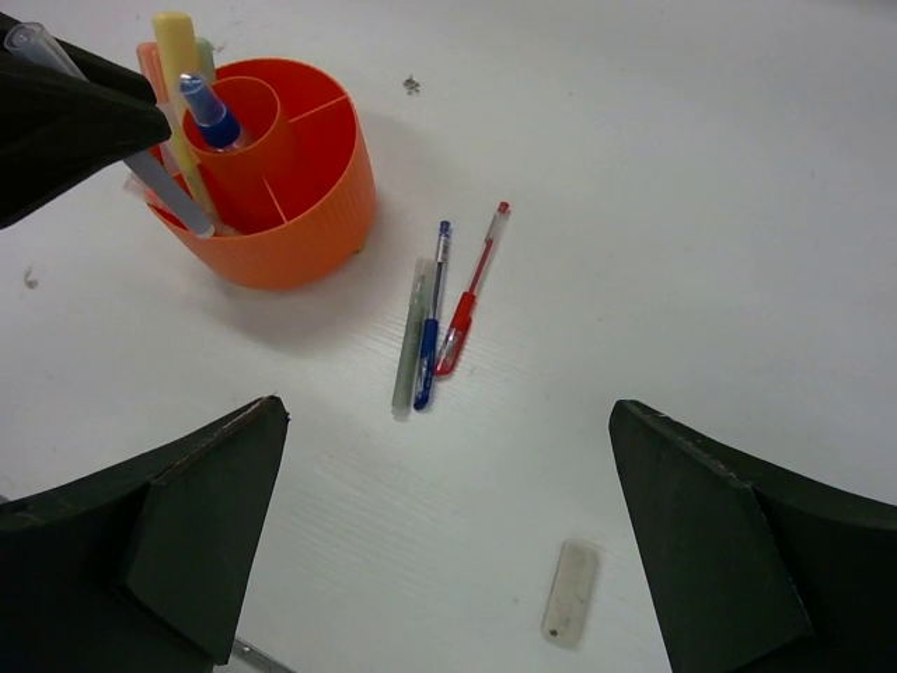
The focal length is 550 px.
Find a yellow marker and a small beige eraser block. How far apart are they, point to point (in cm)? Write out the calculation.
Yellow marker: pixel (173, 27), depth ≈ 32.9 cm
Small beige eraser block: pixel (578, 564), depth ≈ 32.9 cm
Offset in the image plane ≈ 40.4 cm
Depth offset = 32.9 - 32.9 = 0.0 cm
Total distance = sqrt(offset in the image plane^2 + depth offset^2) = sqrt(40.4^2 + 0.0^2) = 40.4 cm
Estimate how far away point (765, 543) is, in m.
0.075
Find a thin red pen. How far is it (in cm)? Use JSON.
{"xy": [463, 318], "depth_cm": 39.6}
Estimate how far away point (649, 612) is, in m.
0.323
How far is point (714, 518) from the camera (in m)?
0.091
